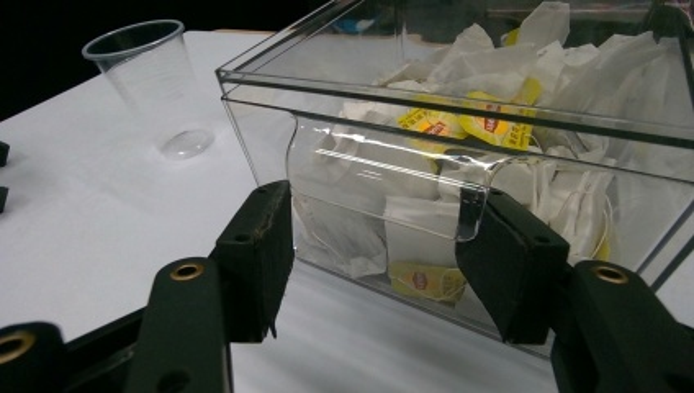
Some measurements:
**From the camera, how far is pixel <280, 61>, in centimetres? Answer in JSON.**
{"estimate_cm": 15.8}

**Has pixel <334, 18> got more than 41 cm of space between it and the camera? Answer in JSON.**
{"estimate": false}

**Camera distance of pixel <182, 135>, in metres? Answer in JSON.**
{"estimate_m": 0.290}

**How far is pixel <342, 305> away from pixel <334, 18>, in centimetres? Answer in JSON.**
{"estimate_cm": 14.9}

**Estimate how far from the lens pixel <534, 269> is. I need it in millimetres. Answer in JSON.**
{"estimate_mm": 69}

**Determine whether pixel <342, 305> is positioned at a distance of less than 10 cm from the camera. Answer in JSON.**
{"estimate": false}

